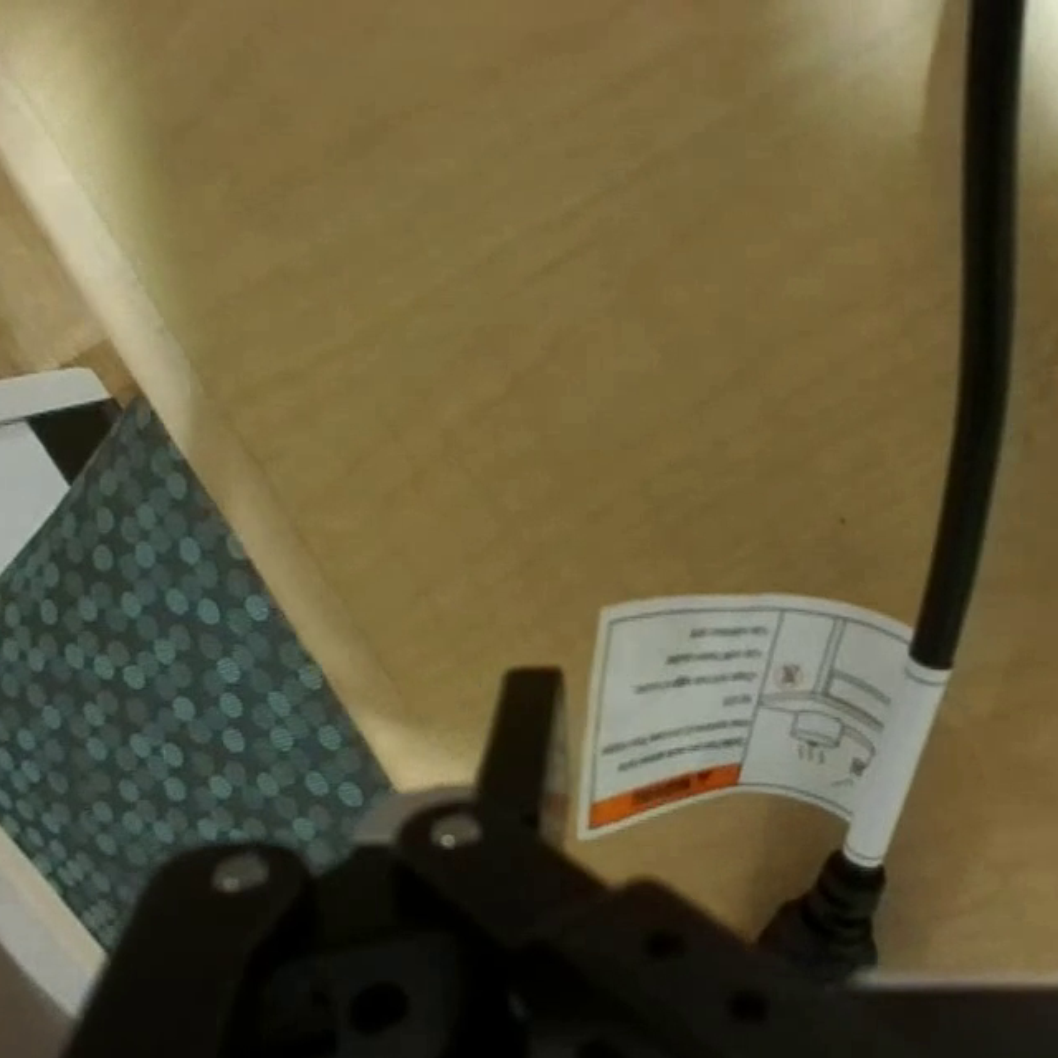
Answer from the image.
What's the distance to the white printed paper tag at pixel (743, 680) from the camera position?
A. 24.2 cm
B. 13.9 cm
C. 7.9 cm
A.
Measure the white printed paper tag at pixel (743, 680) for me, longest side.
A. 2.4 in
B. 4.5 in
A.
